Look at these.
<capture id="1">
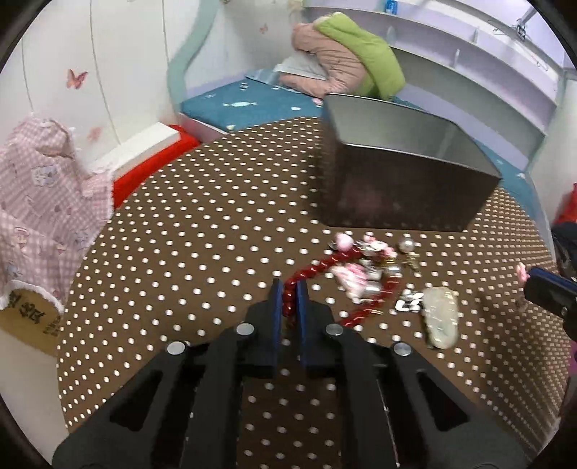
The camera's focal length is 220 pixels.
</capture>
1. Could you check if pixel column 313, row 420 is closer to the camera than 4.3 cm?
No.
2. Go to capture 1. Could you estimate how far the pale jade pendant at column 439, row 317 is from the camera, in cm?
Approx. 10.8 cm.
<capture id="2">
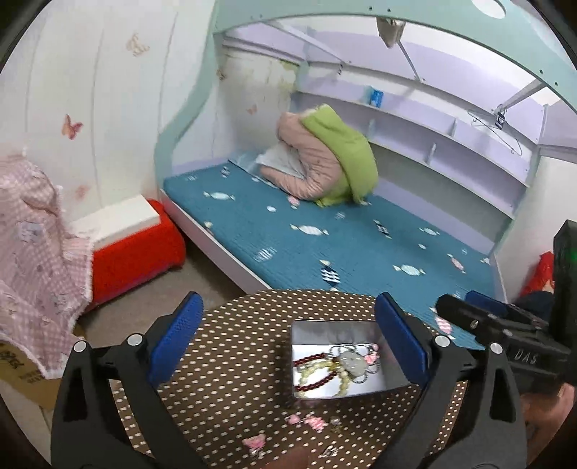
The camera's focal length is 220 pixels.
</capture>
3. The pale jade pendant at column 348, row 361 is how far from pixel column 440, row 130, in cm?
Approx. 149.3 cm.
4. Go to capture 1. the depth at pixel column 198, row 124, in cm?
Approx. 95.4 cm.
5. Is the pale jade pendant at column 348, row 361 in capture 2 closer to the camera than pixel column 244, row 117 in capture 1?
Yes.
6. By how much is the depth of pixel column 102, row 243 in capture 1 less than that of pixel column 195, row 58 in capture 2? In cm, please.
73.7 cm.
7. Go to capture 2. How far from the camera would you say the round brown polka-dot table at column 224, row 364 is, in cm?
Approx. 23.0 cm.
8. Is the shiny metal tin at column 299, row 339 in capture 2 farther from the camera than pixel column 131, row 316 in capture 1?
Yes.
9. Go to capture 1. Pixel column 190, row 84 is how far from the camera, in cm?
Approx. 100.2 cm.
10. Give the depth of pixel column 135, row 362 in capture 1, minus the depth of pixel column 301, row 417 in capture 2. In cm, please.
-9.5 cm.
